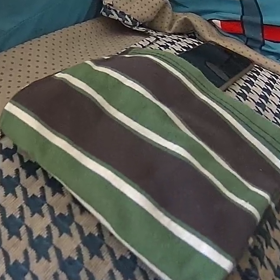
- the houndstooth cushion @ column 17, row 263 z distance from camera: 17 centimetres.
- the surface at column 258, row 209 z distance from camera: 21 centimetres.
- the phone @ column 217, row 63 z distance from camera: 41 centimetres.
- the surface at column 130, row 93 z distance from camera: 25 centimetres.
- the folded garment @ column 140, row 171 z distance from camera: 20 centimetres.
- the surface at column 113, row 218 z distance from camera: 19 centimetres.
